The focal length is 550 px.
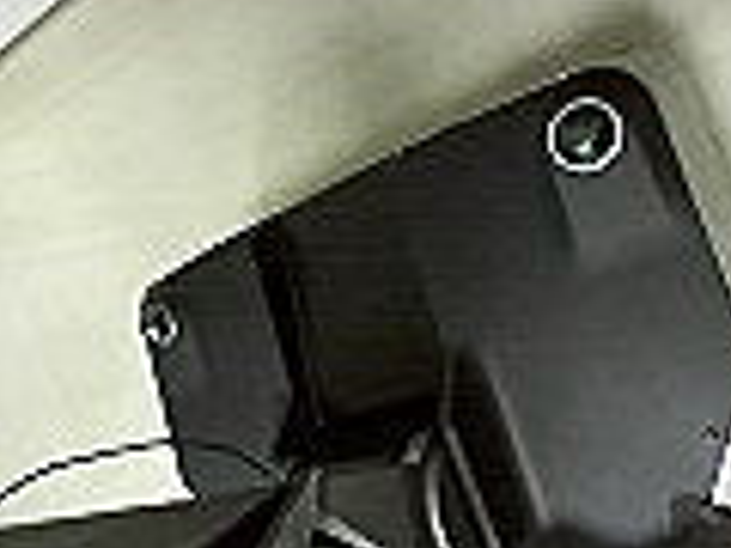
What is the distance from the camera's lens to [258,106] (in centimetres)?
91.5

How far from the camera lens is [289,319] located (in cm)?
62.7

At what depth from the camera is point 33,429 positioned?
1.54 meters

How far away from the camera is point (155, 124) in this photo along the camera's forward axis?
1048 millimetres

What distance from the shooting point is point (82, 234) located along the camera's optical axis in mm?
1240

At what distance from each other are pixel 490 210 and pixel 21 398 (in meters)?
1.54

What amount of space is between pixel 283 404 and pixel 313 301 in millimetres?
117

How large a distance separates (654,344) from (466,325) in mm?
148

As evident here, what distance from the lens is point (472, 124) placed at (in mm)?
454

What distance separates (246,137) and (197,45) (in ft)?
0.60

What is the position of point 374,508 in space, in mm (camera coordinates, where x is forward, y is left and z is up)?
(437, -8, -186)

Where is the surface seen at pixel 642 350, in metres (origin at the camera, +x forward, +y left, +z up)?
(0.398, -0.208, -0.057)

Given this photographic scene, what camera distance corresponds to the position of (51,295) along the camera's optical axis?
135.3 centimetres

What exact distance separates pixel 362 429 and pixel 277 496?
413 millimetres

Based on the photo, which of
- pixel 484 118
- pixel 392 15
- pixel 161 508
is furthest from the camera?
pixel 392 15

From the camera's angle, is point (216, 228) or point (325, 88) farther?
point (216, 228)

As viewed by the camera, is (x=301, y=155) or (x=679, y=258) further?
(x=301, y=155)

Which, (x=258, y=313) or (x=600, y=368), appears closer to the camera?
(x=600, y=368)

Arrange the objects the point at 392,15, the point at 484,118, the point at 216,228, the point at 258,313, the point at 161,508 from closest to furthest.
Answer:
the point at 161,508, the point at 484,118, the point at 258,313, the point at 392,15, the point at 216,228

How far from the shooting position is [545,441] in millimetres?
440

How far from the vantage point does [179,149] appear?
1027mm

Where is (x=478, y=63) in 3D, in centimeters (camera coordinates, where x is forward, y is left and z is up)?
(71.9, -15.0, 28.0)

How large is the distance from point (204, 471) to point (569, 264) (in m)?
0.51
